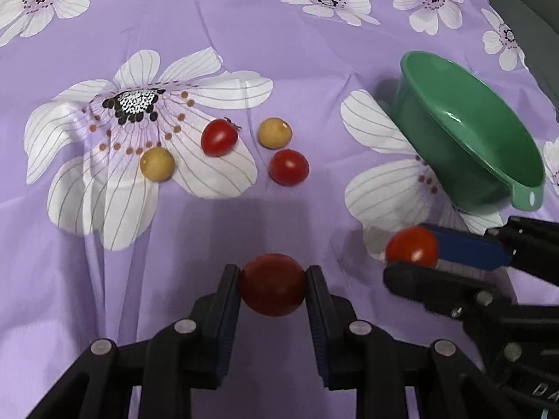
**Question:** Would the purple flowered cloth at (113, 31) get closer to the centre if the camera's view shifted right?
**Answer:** No.

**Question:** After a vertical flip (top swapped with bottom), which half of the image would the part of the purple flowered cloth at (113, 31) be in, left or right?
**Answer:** Left.

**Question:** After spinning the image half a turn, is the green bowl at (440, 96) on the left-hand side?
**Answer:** Yes.

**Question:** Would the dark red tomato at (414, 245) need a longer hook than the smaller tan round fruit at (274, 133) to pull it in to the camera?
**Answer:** No.

